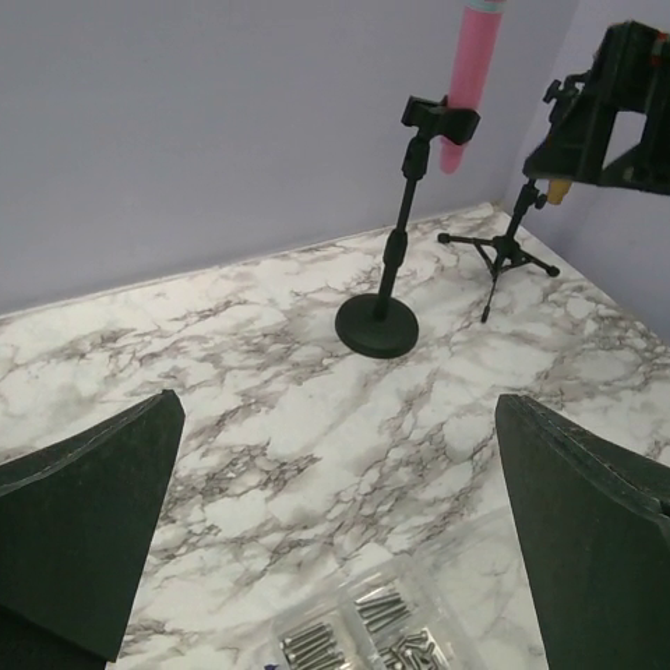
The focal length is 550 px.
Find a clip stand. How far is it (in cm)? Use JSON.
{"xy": [378, 327], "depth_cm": 70.1}
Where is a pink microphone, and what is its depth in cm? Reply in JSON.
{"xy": [480, 24], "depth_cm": 48.1}
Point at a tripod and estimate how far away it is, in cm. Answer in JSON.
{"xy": [508, 251], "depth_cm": 79.6}
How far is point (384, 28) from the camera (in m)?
0.662
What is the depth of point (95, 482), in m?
0.101
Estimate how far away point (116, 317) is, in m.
0.660
